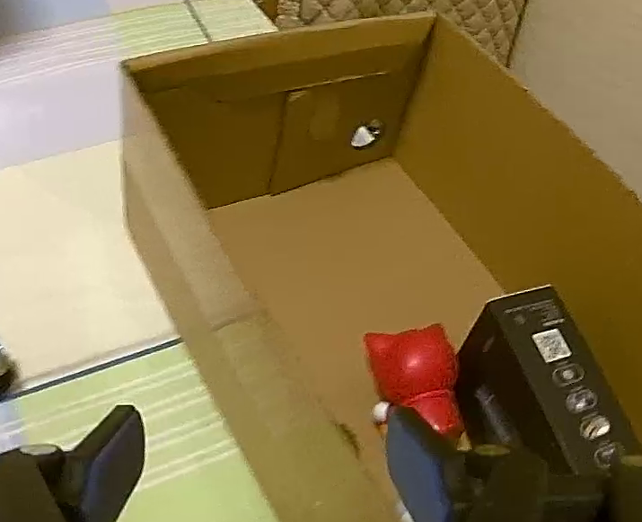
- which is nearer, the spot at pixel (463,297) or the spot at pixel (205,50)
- The spot at pixel (205,50).
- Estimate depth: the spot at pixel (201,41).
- 556 mm.
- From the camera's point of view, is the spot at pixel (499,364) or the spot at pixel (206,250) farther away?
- The spot at pixel (499,364).
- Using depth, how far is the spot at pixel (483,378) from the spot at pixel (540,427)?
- 48 mm.
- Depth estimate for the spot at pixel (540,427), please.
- 293 mm.
